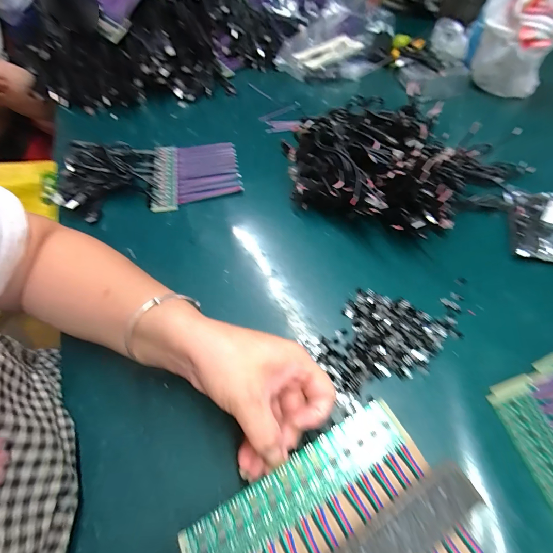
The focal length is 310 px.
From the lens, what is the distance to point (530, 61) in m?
0.499

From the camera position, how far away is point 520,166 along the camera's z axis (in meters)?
0.427

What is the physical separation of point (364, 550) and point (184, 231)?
37.6 cm

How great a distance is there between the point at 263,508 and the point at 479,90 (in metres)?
0.772

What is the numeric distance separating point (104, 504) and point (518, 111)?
842 millimetres

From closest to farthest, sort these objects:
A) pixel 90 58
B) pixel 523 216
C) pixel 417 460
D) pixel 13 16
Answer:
pixel 417 460 < pixel 523 216 < pixel 90 58 < pixel 13 16

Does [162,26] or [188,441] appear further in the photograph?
[162,26]

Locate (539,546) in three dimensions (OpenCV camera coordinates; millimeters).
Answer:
(186, 190, 195)

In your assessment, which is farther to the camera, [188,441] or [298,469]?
[188,441]

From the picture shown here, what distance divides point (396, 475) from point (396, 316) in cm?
14.7

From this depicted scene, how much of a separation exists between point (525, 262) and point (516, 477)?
0.235 meters

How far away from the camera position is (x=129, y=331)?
269mm

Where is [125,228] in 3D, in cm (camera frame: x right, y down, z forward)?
(-19.9, -6.4, 43.7)

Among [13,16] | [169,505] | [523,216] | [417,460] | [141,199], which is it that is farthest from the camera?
[13,16]

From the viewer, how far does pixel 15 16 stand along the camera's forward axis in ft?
3.402

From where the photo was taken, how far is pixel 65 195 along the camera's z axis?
44.7cm

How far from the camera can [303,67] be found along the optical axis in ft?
2.250

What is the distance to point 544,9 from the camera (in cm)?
47.2

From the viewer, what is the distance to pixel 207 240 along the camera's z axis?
0.412m

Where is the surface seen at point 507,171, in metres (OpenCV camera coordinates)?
(0.352, -0.160, 0.426)

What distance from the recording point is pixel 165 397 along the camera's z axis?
296 mm

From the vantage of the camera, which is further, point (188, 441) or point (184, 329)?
point (188, 441)

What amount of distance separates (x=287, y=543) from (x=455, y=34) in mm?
925
